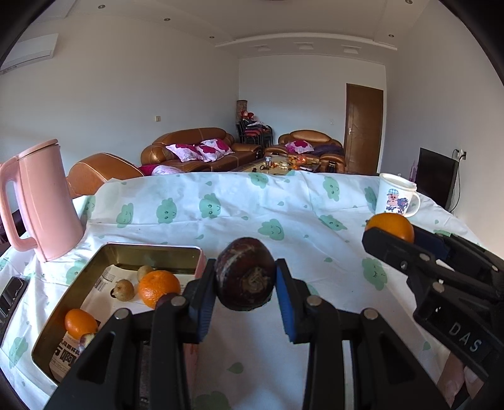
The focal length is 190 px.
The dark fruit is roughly 3.3 centimeters across.
